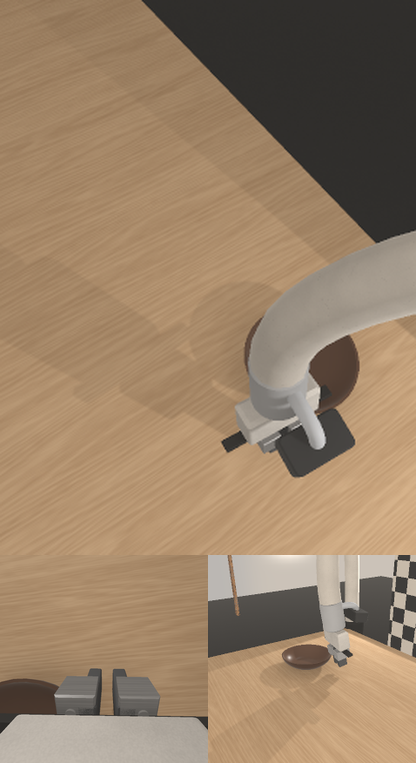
Input: From the camera, how far is pixel (38, 587)?
(A) 0.13 metres
(B) 0.05 metres
(C) 0.08 metres
Output: A
Input: How much distance separates the camera from pixel (101, 659)?
(A) 0.13 metres
(B) 0.29 metres
Output: A
Input: Determine whether pixel (63, 670) is located at a distance greater than 0.25 metres from the camera.
(A) Yes
(B) No
Output: B
Input: how far is pixel (63, 670) from pixel (101, 659) in real life
(A) 0.07 metres
(B) 0.04 metres
Output: B
Input: What's the camera depth reading for pixel (151, 679)?
(A) 0.28 metres
(B) 1.31 metres
(C) 0.13 metres
(D) 0.61 metres
Output: C
Input: If you stretched a string from pixel (58, 650) straight to pixel (56, 640), how long would it be? No need to be exact.
Output: 0.01 metres.
Input: What's the distance to pixel (11, 606) from the camera position?
(A) 0.22 metres
(B) 0.08 metres
(C) 0.05 metres
(D) 0.13 metres
Output: D
Input: Camera-to-pixel (58, 650) range?
(A) 0.29 metres
(B) 0.20 metres
(C) 0.14 metres
(D) 0.43 metres
Output: C
